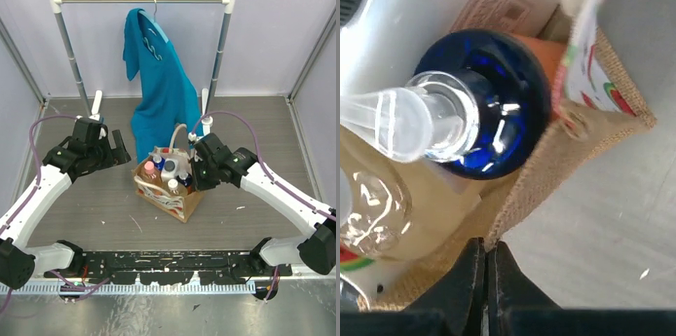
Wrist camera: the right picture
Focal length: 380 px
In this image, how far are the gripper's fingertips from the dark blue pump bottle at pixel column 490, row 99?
The distance from the fingertips to the dark blue pump bottle at pixel column 490, row 99 is 55 millimeters.
